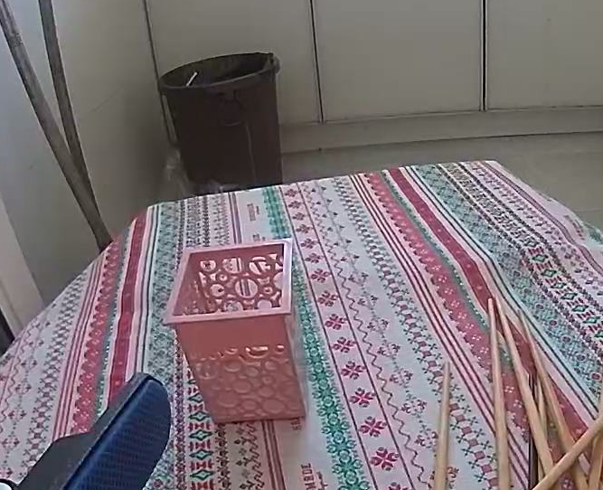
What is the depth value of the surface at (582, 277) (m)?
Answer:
Maybe 0.45 m.
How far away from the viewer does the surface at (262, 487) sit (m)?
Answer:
Depth: 0.33 m.
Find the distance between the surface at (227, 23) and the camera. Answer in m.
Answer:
Close to 1.24 m.
